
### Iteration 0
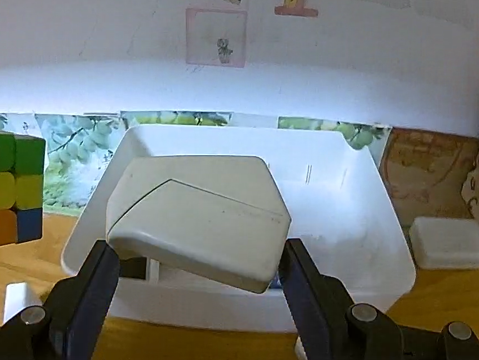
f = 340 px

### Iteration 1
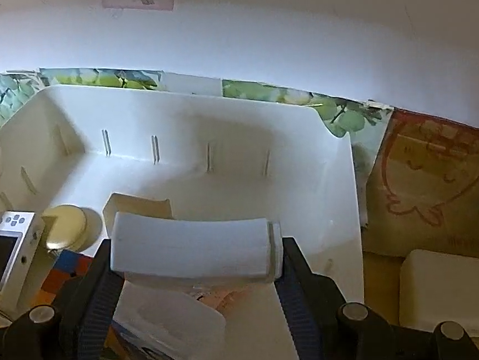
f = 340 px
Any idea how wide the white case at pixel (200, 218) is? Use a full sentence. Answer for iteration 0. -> The white case at pixel (200, 218) has a width of 4.2 centimeters.
